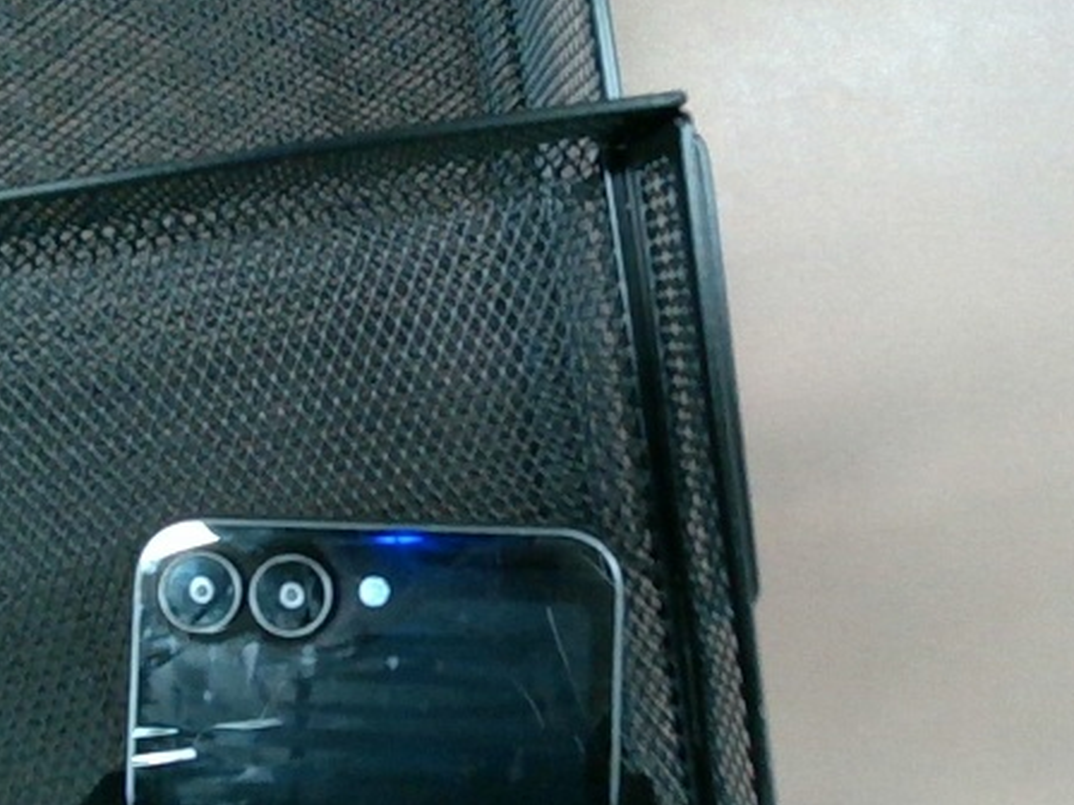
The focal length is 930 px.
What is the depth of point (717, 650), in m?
0.167
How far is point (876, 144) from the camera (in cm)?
29.8
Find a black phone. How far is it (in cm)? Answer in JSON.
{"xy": [372, 770], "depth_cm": 13.6}
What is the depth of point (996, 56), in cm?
29.8
